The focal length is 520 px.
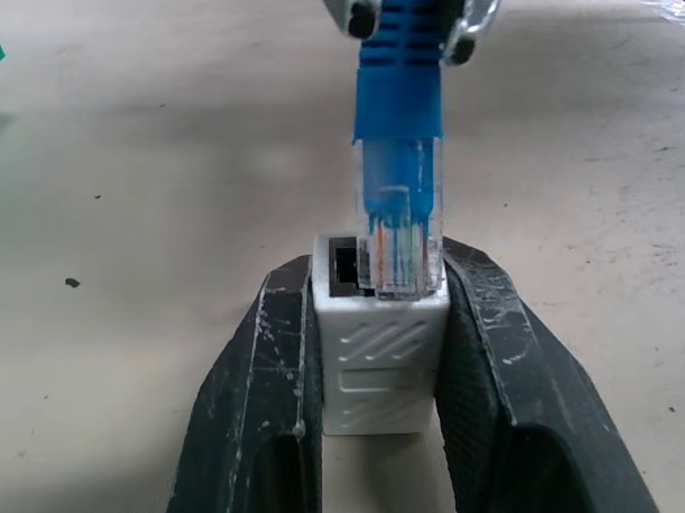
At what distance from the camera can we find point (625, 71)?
18.8cm

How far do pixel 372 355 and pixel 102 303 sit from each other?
6.3cm

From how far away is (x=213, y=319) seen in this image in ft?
0.35

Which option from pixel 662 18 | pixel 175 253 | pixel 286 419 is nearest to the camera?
pixel 286 419

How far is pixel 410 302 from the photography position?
7.4 centimetres

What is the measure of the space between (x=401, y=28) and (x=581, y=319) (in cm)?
7.4

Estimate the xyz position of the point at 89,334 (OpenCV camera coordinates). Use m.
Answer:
(-0.051, 0.016, 0.102)

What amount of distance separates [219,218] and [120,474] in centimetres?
6.3

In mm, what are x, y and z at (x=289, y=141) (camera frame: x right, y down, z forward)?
(-16, -34, 150)

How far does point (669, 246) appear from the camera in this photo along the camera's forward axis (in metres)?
0.12

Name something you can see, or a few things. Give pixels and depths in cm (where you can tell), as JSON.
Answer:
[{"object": "blue cable", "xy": [399, 67]}, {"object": "white coupler", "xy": [379, 359], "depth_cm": 7.9}]

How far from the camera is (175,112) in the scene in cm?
16.3

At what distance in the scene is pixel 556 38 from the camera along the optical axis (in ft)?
0.68

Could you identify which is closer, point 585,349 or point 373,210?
point 373,210

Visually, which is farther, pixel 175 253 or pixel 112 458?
pixel 175 253

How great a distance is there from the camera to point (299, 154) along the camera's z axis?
14.6 cm

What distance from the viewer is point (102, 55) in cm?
19.5

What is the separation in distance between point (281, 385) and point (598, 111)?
0.497ft
